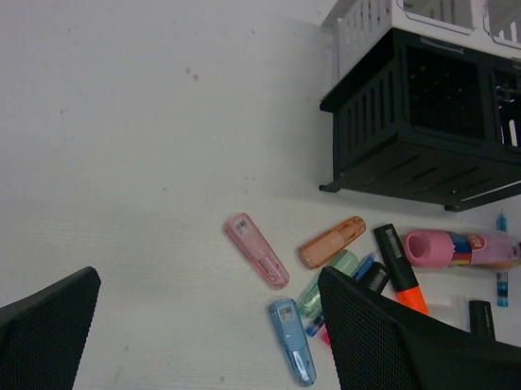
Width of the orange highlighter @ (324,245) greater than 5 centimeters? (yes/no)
No.
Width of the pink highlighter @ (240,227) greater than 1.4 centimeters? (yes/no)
Yes.
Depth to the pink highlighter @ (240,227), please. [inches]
14.3 inches.
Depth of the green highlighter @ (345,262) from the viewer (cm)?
38.2 centimeters.
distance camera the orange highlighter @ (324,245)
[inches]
15.0 inches.
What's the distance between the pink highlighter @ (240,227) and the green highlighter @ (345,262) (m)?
0.117 meters.
